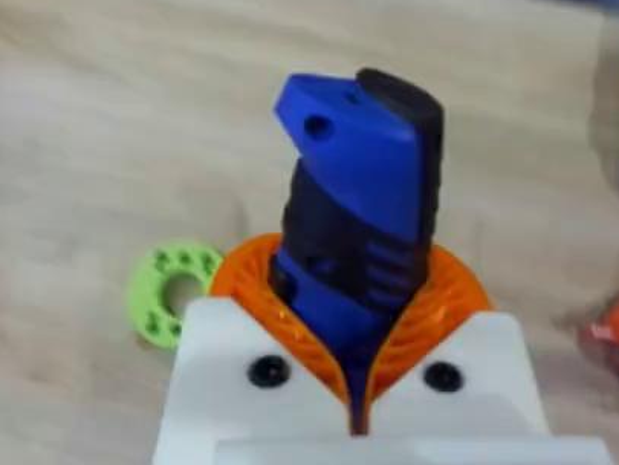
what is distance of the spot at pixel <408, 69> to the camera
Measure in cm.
Looks like 53.6cm.
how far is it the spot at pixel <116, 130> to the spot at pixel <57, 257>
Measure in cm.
Roughly 12.8cm.
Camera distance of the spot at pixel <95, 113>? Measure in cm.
Approximately 54.3cm.
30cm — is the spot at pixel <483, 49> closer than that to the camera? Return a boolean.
false
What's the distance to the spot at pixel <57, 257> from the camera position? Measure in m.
Approximately 0.507m.
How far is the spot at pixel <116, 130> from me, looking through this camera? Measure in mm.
I'd say 537mm.
